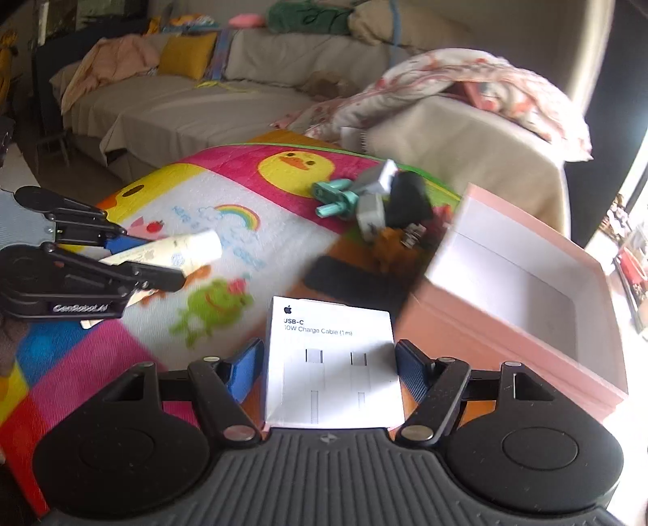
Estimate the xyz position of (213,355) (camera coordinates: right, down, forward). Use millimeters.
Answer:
(-76, 56, 186)

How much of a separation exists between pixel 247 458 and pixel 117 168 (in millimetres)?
1417

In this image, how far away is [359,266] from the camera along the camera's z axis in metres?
0.267

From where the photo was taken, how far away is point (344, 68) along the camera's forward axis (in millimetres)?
942

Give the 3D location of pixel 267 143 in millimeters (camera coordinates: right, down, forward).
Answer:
(-95, -199, 434)

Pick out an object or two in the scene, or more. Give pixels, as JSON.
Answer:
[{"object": "white USB-C cable box", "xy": [329, 360]}]

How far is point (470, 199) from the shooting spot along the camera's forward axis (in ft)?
0.990

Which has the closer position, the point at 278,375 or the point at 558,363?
the point at 278,375

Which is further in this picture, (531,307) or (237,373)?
(531,307)

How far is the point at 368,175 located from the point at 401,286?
6.33 inches

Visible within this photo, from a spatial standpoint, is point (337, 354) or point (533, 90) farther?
point (533, 90)

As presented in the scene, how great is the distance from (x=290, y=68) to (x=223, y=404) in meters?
1.309

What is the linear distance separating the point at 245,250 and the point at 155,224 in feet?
0.328

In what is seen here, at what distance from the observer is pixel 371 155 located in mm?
453

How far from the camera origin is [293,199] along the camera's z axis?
1.080 feet

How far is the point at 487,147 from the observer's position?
371 mm

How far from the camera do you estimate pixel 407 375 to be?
0.111 metres

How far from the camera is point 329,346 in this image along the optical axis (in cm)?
12.1
